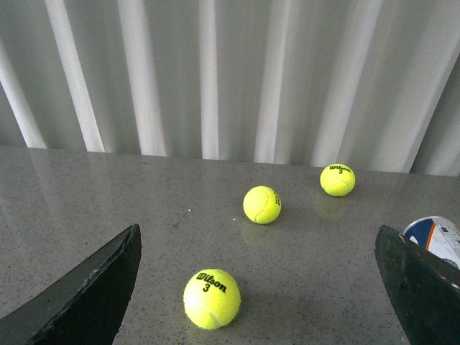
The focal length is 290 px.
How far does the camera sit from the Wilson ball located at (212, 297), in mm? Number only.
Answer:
319
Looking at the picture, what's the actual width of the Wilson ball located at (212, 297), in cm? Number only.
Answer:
6.7
